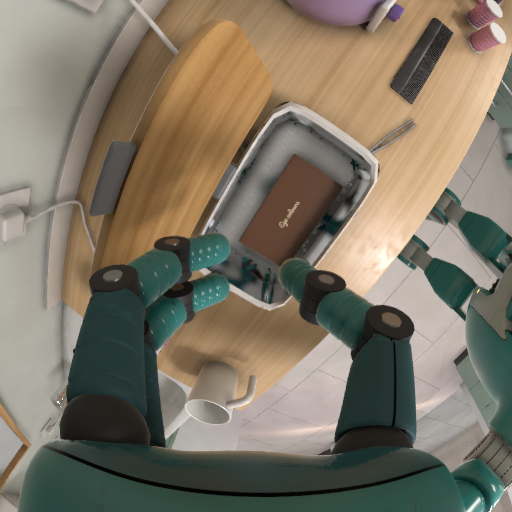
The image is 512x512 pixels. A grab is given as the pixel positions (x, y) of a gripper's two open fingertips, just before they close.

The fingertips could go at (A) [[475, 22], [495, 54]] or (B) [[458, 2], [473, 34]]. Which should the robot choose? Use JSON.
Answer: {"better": "A", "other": "slips"}

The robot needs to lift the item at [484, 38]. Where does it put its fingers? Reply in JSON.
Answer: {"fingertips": [[475, 22], [496, 53]]}

